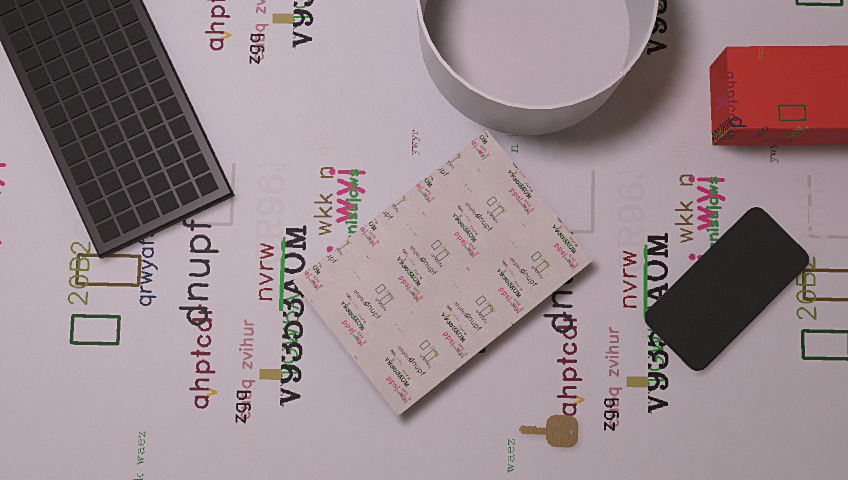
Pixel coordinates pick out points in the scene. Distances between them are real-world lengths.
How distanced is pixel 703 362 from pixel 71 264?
563 millimetres

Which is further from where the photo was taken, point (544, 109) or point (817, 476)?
point (817, 476)

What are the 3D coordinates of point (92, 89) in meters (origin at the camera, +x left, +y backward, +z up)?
(0.295, -1.150, 0.134)

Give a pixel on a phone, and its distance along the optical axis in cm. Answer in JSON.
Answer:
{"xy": [726, 288], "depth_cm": 113.7}

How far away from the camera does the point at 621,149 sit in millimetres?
1162

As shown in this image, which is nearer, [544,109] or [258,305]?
[544,109]

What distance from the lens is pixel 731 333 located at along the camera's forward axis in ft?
3.71

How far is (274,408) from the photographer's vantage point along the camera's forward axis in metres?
1.13

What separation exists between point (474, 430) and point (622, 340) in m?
0.15

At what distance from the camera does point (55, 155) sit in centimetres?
114.5

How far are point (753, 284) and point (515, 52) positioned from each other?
0.30 m

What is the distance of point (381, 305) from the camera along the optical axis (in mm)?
1120

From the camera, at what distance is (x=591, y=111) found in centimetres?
114.3

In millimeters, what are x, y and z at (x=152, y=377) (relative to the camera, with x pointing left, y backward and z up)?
(238, -1134, -121)

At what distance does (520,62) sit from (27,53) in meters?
0.44

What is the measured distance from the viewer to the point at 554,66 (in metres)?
1.17

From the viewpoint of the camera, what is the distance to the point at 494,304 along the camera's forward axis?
3.675 ft

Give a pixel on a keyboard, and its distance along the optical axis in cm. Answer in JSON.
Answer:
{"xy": [112, 116], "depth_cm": 114.7}
